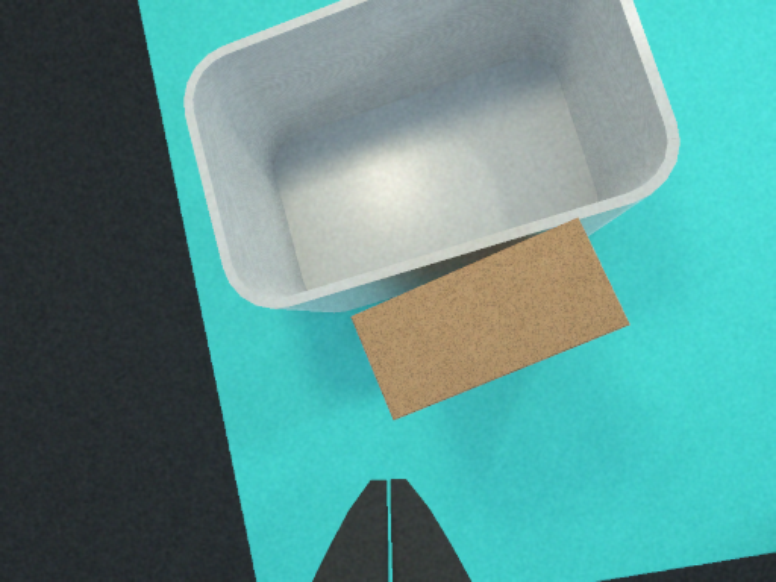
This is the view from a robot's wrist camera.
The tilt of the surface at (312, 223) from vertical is 90°.
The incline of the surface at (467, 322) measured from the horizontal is 0°.
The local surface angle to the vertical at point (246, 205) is 0°.
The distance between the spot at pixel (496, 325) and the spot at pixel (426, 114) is 29.2 centimetres.
